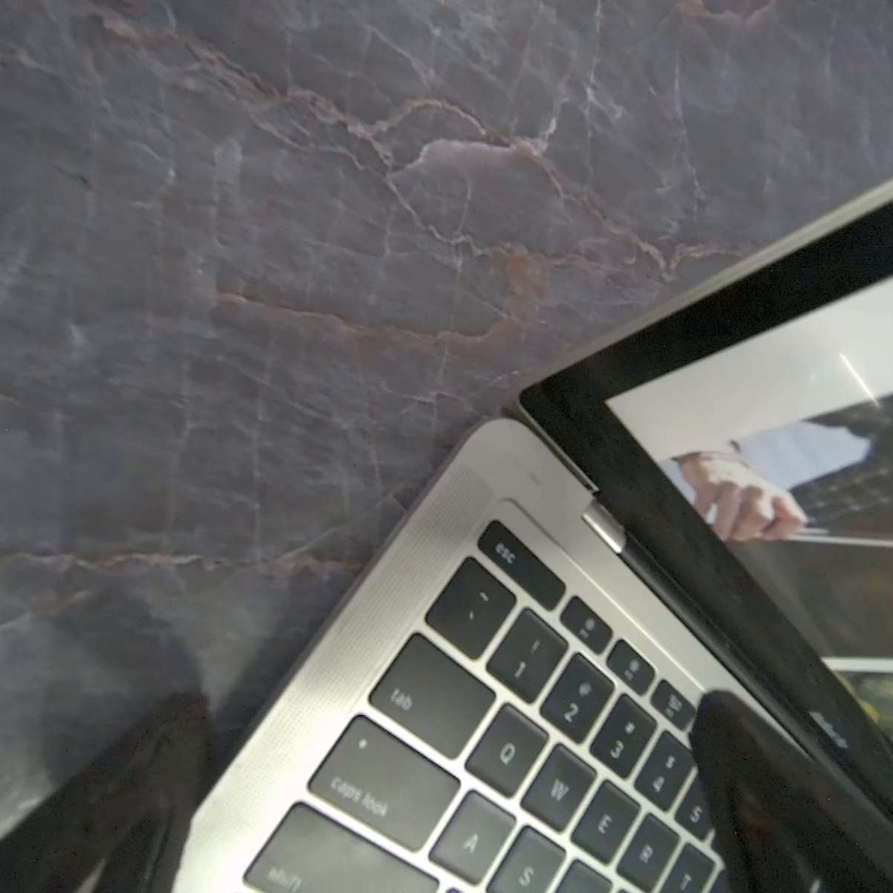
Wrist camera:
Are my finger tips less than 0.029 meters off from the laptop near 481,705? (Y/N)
Y
